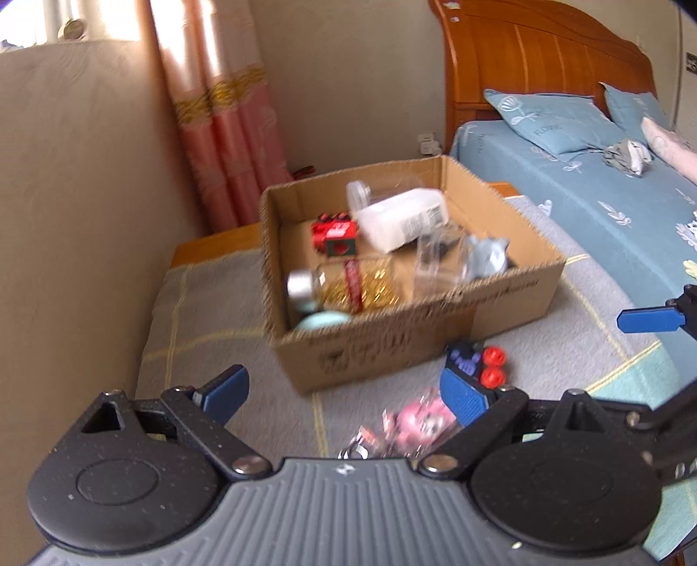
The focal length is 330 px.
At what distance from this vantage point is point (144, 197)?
40.5 cm

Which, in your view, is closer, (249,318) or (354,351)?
(354,351)

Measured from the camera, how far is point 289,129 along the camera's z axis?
3.871 feet

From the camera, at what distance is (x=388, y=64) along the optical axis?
1066 mm

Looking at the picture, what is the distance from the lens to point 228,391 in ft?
0.378

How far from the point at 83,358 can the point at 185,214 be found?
424 mm

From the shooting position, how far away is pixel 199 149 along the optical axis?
0.539m

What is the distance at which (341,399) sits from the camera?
0.256 m

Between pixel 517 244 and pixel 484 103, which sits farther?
pixel 484 103

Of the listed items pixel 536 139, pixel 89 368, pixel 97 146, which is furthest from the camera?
pixel 536 139

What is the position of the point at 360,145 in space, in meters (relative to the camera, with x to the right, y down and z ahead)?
(0.071, -0.628, 1.294)

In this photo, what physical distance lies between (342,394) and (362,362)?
36 millimetres

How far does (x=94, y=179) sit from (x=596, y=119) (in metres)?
1.652

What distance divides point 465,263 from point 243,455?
0.751 ft

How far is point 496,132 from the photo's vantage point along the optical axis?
39.00 inches

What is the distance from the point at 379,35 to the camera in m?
0.973

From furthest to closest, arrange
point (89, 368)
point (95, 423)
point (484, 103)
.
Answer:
point (484, 103)
point (89, 368)
point (95, 423)

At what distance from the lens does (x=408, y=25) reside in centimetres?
95.3

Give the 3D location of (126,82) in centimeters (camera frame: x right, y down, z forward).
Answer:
(-33.8, -32.6, 34.1)

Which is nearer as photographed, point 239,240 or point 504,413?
point 504,413

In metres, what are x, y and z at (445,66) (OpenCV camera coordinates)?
(0.399, -0.888, 1.007)

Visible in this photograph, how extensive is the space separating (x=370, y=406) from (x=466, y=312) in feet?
0.346

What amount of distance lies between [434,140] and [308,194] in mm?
1163
